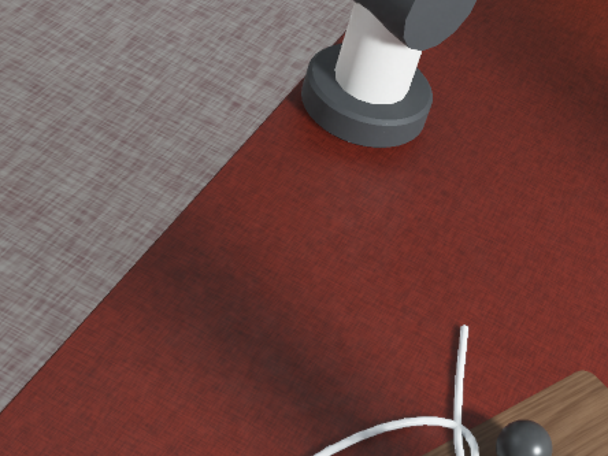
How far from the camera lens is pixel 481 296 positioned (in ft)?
3.727

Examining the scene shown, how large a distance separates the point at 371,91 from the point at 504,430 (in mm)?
378

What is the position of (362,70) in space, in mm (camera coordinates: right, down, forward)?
(54, -146, 1219)

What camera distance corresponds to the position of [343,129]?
1234mm

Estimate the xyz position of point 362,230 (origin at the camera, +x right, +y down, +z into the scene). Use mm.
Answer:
(51, 2, 1163)

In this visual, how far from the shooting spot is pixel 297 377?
3.372ft

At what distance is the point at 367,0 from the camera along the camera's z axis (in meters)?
1.165

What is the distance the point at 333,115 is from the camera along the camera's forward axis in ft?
4.038

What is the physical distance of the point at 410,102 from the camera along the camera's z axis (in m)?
1.254

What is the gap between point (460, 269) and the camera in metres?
1.155

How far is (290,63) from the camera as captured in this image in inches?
98.77

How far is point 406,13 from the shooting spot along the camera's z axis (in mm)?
1130

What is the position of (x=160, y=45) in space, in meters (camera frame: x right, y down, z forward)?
(-0.265, -0.338, 2.460)
